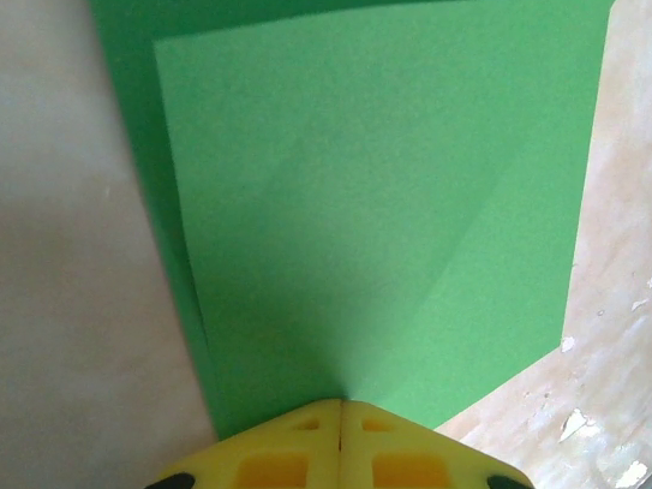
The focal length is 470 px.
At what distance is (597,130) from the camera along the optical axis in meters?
0.108

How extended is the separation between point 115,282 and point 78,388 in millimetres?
16

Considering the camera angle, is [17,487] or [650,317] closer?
[17,487]

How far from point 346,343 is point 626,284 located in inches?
4.27

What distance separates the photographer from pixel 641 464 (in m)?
0.225

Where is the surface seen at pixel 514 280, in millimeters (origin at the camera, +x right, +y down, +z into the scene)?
(44, 8, 108)

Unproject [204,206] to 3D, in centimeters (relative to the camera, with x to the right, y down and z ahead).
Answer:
(-1.6, -0.5, 6.3)

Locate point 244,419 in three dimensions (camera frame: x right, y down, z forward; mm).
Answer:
(-14, 30, 80)

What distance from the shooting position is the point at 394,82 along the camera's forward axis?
0.233 ft

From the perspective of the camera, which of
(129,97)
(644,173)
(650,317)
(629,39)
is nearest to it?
(129,97)

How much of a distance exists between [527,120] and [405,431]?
0.063 metres

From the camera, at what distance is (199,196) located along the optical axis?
0.203ft

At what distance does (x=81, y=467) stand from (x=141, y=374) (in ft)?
0.053

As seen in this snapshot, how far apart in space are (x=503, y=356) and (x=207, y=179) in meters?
0.090

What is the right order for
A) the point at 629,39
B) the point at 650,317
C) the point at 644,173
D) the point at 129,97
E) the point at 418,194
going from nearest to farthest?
the point at 129,97
the point at 418,194
the point at 629,39
the point at 644,173
the point at 650,317

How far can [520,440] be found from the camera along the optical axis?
0.142 m

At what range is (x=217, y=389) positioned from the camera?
0.075m

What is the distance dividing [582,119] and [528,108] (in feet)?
0.068

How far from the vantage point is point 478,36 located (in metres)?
0.077

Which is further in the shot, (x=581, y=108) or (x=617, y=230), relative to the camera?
(x=617, y=230)

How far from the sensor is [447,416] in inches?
4.46

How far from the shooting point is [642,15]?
0.337ft
